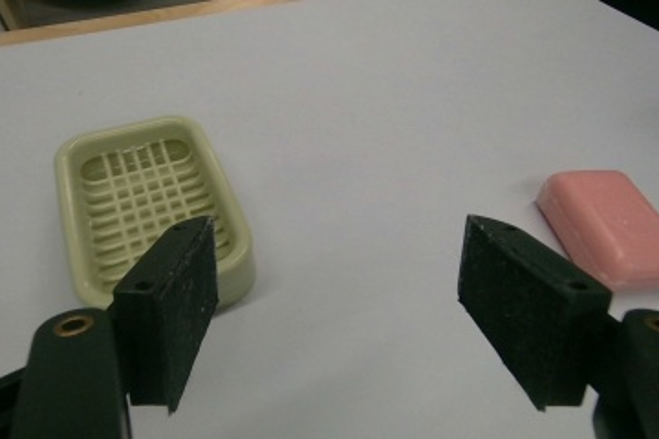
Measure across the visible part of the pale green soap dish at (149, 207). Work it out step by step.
True size ≈ 8.6 cm
Edges: (64, 238), (238, 206)
Apparent size = √((238 - 64)² + (238 - 206)²) = 177 px
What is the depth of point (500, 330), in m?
0.09
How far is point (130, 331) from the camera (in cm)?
6.9
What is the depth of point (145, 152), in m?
0.25
